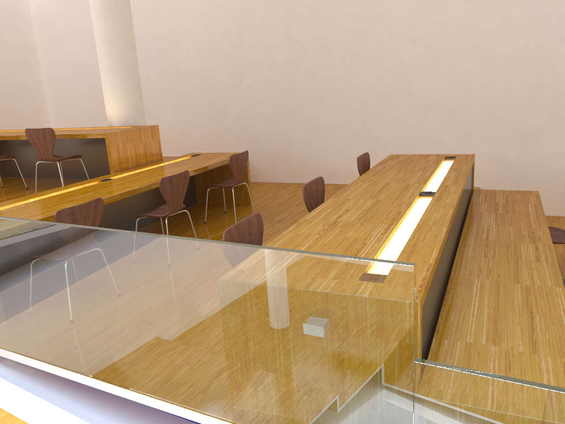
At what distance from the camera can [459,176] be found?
347 cm

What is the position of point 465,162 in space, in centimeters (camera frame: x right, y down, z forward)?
(151, -41, 403)

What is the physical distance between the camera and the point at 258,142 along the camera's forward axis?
22.3 ft

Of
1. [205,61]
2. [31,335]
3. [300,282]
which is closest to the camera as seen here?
[300,282]

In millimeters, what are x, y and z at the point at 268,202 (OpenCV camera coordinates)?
(-157, -106, 5688)

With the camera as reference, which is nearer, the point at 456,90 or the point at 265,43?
the point at 456,90

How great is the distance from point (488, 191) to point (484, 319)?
2509mm

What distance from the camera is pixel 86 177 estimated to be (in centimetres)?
584

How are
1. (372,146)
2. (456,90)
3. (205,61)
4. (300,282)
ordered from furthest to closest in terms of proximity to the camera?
(205,61), (372,146), (456,90), (300,282)

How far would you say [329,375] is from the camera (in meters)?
1.70

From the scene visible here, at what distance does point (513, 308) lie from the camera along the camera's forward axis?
2.17 m

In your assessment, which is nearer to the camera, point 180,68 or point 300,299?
point 300,299

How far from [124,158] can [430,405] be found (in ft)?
13.1

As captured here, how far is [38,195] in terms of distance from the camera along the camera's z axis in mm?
3787

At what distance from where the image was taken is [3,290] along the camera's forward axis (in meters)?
2.55

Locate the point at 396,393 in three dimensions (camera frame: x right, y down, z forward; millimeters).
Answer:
(371, 589, 1586)

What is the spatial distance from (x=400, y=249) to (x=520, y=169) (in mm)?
4101

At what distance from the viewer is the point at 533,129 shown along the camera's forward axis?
213 inches

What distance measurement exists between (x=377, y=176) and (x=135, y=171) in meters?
2.37

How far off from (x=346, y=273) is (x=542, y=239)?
2.01 meters

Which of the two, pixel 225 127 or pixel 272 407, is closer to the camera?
pixel 272 407

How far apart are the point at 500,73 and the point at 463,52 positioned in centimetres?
46

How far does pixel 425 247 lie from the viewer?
2.09 metres
